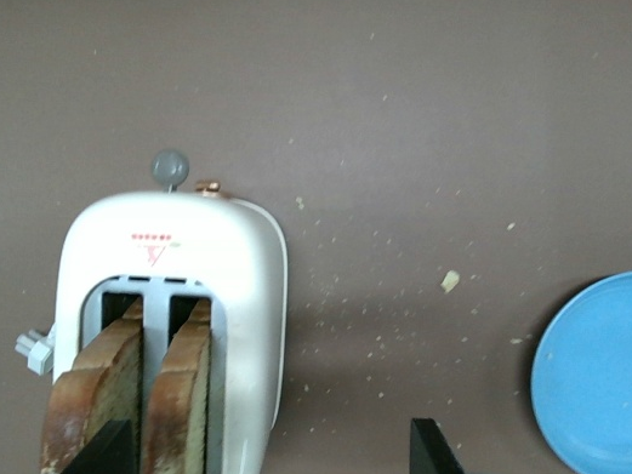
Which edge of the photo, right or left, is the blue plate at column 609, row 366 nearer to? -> Right
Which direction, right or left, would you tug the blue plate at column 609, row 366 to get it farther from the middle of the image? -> Right
